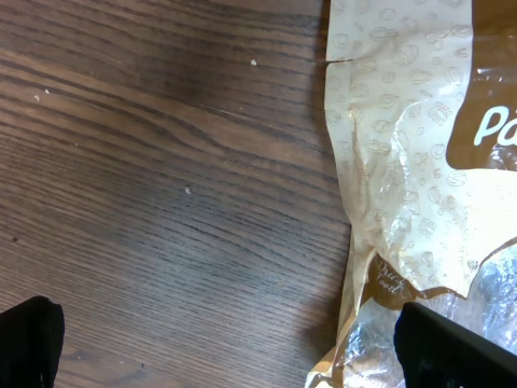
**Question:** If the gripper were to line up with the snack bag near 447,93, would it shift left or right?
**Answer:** Right.

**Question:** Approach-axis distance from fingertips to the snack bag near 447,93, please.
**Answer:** 0.044 meters.

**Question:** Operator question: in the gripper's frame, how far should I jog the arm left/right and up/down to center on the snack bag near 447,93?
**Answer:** Right by 0.072 meters, then up by 0.053 meters.

